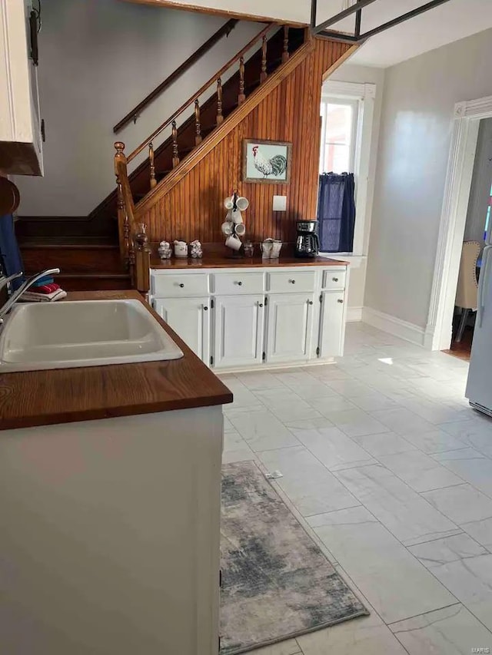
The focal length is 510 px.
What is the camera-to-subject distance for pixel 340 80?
5262 mm

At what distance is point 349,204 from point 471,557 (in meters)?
4.15

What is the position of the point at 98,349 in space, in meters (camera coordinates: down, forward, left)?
(0.07, 1.60, 0.47)

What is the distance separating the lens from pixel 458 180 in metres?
4.55

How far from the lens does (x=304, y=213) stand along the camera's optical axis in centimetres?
459

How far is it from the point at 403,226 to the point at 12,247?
156 inches

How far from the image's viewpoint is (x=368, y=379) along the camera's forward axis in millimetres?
4145

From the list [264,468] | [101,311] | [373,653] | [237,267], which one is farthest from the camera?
[237,267]

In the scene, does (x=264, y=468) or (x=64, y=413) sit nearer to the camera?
(x=64, y=413)

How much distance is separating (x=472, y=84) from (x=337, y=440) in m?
3.33

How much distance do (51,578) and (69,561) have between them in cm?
6

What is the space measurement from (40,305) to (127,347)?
2.10ft

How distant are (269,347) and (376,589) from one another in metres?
2.42

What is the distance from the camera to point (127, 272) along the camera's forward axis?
153 inches

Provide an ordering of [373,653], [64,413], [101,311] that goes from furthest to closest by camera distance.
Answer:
[101,311] > [373,653] > [64,413]

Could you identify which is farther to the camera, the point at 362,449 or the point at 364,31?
the point at 364,31

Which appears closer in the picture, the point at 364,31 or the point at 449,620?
the point at 449,620

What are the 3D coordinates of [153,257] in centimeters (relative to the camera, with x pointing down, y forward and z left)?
(-57, 412, 76)

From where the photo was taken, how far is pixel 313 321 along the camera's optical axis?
425 cm

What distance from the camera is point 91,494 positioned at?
1198 mm

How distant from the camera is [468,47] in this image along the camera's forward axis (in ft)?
14.2

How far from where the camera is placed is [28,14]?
1.15 m

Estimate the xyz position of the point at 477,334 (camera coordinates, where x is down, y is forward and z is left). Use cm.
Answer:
(5, 339, -155)
